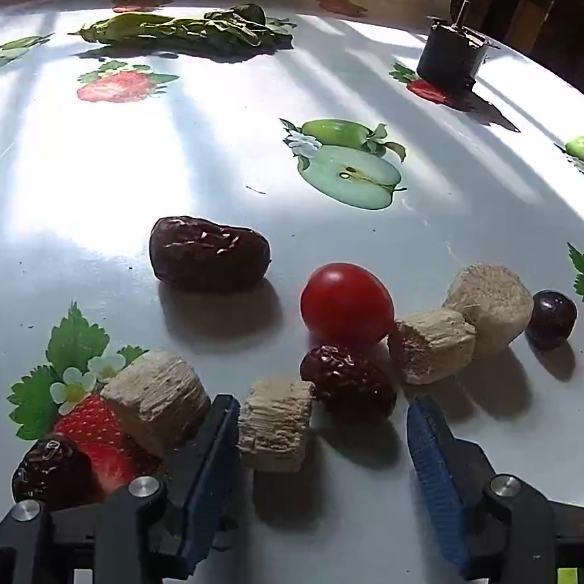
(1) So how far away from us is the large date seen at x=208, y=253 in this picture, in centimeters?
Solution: 13.7 cm
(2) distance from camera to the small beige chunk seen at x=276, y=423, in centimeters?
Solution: 10.5 cm
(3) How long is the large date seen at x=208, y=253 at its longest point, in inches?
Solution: 1.7 in
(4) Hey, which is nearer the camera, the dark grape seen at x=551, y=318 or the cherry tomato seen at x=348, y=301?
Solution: the cherry tomato
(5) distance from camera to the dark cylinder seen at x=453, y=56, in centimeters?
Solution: 32.1 cm
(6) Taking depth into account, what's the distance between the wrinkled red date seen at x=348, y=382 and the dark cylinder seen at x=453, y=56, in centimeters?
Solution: 33.1 cm
